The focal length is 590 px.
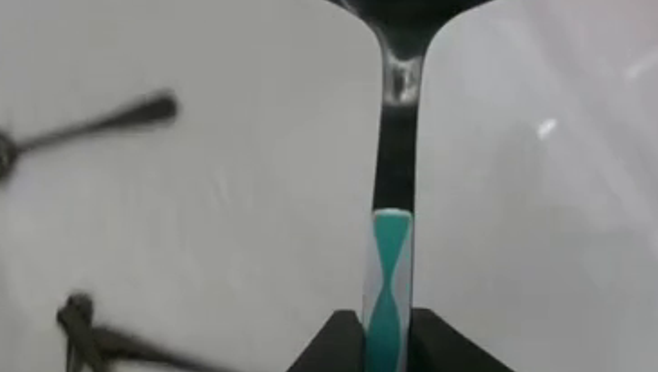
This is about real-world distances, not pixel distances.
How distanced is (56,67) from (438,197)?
24.4cm

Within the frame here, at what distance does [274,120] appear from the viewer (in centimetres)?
30.5

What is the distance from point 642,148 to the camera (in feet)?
0.81

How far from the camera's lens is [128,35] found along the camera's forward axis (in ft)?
1.11

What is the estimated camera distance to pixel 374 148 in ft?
0.94

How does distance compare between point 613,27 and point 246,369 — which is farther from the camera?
point 246,369

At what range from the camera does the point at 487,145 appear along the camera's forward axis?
26.8cm

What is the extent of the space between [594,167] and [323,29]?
5.68 inches

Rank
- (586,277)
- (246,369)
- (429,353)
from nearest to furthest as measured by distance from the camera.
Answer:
1. (429,353)
2. (586,277)
3. (246,369)

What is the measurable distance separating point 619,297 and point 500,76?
0.11 m

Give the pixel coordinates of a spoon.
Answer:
(388, 120)

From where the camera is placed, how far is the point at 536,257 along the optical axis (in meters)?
0.26

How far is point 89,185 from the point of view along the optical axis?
0.34 metres

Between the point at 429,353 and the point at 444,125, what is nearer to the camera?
the point at 429,353

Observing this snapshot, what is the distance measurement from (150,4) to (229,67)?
65 millimetres

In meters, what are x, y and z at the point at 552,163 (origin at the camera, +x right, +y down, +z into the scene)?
(0.098, -0.010, 0.259)

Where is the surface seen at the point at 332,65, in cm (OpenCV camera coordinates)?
(0.2, -5.9, 29.7)

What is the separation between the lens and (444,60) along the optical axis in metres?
0.28
